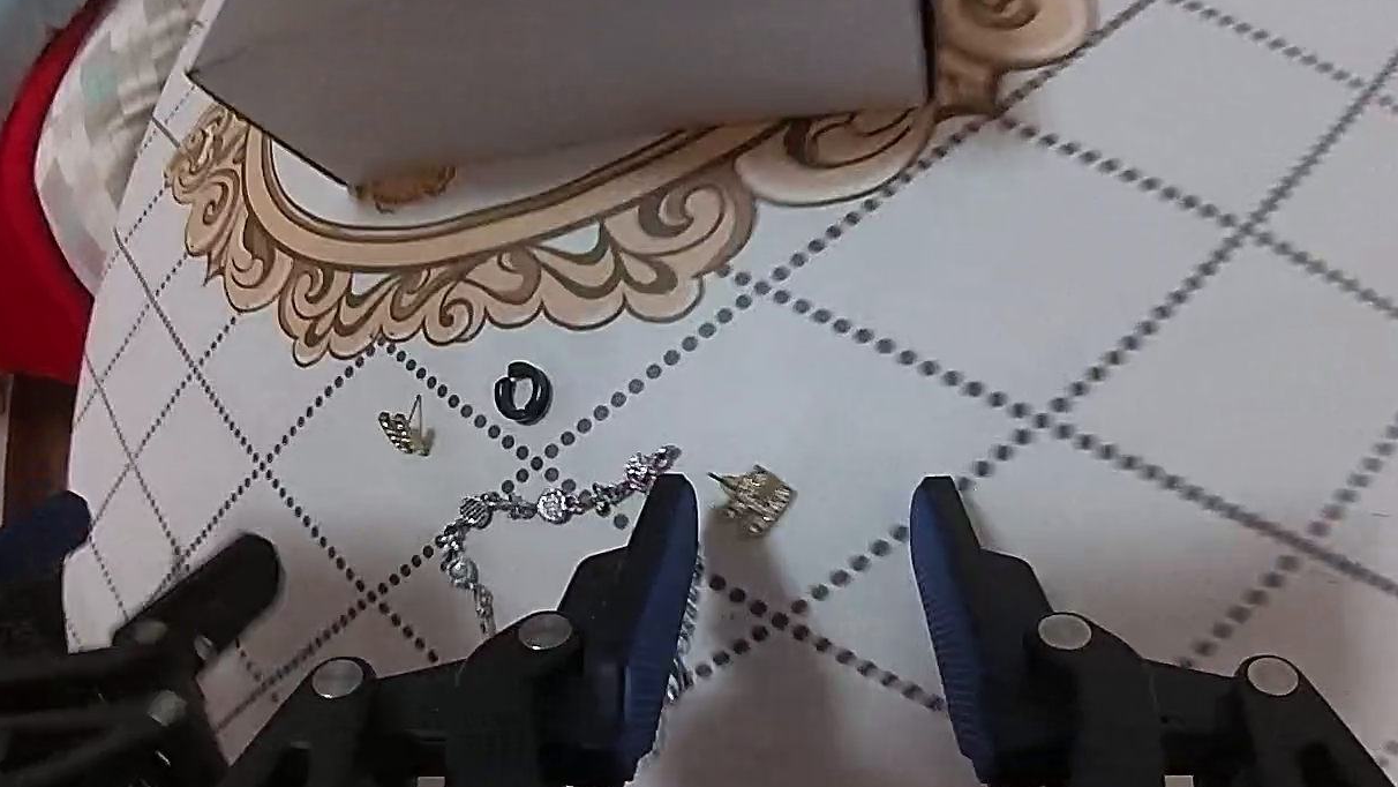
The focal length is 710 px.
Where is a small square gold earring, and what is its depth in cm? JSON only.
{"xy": [757, 501], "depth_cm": 13.7}
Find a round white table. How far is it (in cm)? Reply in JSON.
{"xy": [1212, 178], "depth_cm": 13.7}
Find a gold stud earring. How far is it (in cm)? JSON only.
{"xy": [407, 432], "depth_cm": 15.8}
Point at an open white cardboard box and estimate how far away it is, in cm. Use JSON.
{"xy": [624, 16], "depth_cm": 12.5}
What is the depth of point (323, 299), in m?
0.18
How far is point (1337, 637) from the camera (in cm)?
10.3
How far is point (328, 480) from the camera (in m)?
0.16
